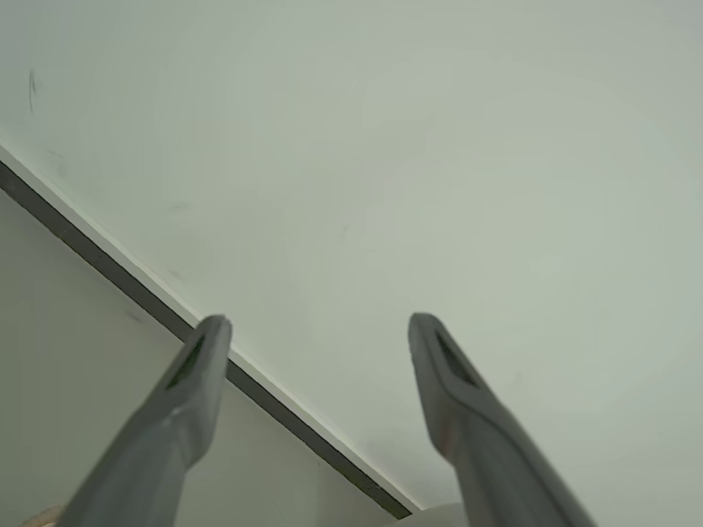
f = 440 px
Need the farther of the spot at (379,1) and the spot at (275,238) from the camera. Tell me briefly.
Looks like the spot at (275,238).

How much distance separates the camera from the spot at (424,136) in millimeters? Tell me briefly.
656 millimeters from the camera.

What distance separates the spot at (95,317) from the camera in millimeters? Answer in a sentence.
The camera is 680 millimeters from the spot at (95,317).

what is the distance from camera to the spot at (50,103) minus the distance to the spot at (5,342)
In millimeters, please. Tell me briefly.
Roughly 98 millimeters farther from the camera.

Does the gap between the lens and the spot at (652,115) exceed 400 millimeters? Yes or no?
Yes.

